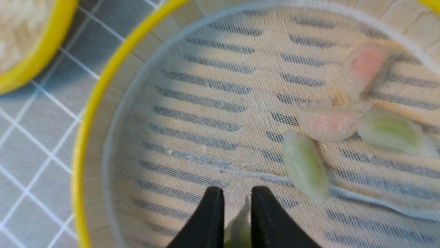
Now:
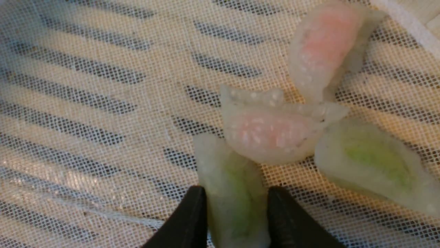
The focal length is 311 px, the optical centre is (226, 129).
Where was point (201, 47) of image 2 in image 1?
[286, 69]
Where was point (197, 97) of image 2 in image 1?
[285, 100]
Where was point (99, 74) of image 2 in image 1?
[224, 89]
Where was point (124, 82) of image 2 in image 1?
[239, 93]
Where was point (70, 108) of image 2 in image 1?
[208, 110]
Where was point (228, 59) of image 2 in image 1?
[303, 76]
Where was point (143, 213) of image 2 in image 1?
[256, 170]
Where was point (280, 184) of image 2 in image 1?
[341, 151]
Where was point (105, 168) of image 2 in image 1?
[231, 144]
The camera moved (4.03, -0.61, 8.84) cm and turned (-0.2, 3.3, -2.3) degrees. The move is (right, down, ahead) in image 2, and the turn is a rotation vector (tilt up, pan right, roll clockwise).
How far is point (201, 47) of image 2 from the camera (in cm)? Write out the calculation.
Match in image 1: (286, 69)
Lens distortion: small
Without the rotation = (286, 69) rotated by (0.2, -3.3, 2.3) degrees = (270, 71)
Shift in x = 270 - 201 = 69 px
Pixels from centre = 270 - 226 = 44 px
Depth = (focal length * move right - pixels from centre * move ahead) / shift = (311 * 4.03 - 44 * 8.84) / 69 = (1253.33 - 388.96) / 69 = 864.37 / 69 = 12.5 cm
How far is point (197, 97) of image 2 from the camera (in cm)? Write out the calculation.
Match in image 1: (285, 100)
Lens distortion: small
Without the rotation = (285, 100) rotated by (0.2, -3.3, 2.3) degrees = (268, 101)
Shift in x = 268 - 197 = 71 px
Pixels from centre = 268 - 226 = 42 px
Depth = (focal length * move right - pixels from centre * move ahead) / shift = (311 * 4.03 - 42 * 8.84) / 71 = (1253.33 - 371.28) / 71 = 882.05 / 71 = 12.4 cm
